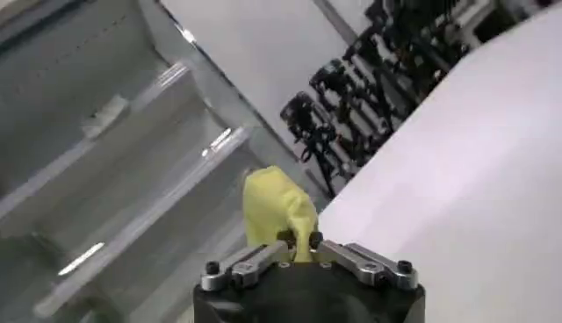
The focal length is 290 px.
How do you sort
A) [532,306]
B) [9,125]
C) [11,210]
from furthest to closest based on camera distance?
[9,125] > [11,210] > [532,306]

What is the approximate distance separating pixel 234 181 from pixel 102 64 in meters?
0.795

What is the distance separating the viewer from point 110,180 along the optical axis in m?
1.336

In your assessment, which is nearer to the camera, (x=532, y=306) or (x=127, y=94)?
(x=532, y=306)

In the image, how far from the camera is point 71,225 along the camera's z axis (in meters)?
1.275

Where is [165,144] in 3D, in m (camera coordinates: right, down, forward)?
(-0.569, -0.102, 1.415)

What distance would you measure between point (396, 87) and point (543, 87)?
1.154 metres

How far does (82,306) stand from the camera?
112.1cm

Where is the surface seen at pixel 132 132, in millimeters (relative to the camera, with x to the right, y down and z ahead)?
(-623, -134, 1201)

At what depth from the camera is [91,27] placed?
1115mm

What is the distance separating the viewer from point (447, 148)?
1.517 ft

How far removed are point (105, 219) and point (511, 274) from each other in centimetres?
147.3

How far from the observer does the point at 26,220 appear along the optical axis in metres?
1.121

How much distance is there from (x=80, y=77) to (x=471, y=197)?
1509 mm

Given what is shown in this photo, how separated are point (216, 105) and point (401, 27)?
1095 mm

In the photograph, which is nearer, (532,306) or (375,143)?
(532,306)

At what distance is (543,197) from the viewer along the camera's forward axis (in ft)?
0.832

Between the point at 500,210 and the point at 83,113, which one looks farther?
the point at 83,113

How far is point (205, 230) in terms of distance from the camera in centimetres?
137.4

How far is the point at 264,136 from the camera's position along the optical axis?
1075 mm

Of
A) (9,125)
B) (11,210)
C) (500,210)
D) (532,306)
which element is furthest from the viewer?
(9,125)

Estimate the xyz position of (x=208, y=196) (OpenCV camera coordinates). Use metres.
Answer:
(-0.353, 0.149, 1.398)

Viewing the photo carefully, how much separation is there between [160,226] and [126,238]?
39.4cm
